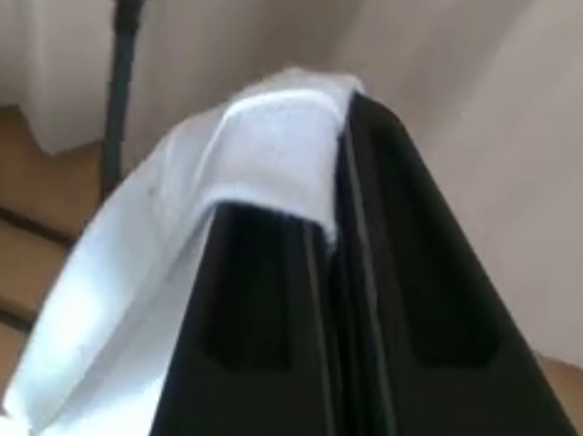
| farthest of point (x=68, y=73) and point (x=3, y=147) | Point (x=3, y=147) |
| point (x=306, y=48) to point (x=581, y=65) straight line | 14 inches |
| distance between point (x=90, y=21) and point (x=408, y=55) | 19 inches |
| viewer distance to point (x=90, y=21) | 46 inches |
